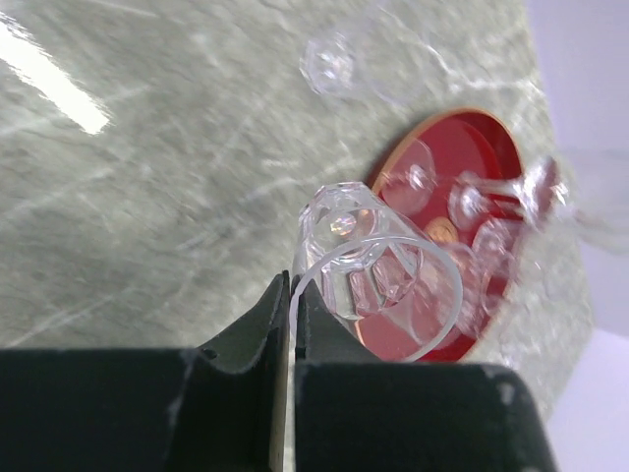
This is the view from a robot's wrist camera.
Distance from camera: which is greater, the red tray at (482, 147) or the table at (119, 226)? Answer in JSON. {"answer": "red tray"}
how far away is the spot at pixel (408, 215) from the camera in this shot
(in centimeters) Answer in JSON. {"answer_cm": 38.7}
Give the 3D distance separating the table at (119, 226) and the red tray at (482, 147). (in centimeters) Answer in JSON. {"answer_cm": 38.7}
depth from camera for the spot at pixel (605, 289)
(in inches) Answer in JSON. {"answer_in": 30.3}
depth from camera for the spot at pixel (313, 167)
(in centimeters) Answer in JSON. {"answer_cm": 31.0}
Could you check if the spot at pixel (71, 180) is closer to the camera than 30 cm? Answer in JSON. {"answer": true}
